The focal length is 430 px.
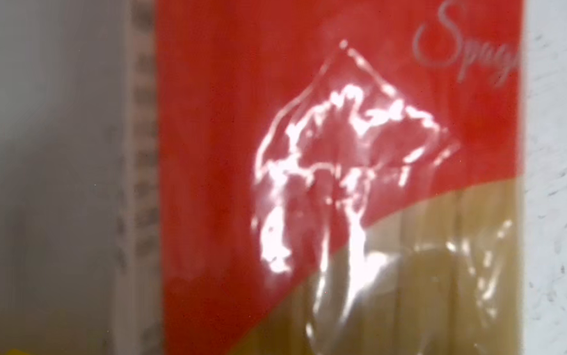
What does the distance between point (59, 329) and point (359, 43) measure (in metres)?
0.083

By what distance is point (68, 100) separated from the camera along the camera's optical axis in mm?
93

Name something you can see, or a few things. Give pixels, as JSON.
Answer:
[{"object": "red pack", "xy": [337, 115]}]

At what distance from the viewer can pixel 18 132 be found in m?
0.092

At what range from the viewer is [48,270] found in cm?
9.5

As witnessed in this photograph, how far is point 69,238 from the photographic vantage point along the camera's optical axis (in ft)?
0.313

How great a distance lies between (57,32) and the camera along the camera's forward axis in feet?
0.302

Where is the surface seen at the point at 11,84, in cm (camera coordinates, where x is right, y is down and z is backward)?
(-5.2, -1.7, -9.1)

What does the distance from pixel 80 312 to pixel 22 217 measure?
0.022 meters

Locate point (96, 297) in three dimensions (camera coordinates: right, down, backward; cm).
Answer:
(-3.9, 2.4, -9.7)

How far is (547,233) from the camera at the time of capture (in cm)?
12.5

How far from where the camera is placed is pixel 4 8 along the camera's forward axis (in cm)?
9.0

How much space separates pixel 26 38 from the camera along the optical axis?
0.091 metres
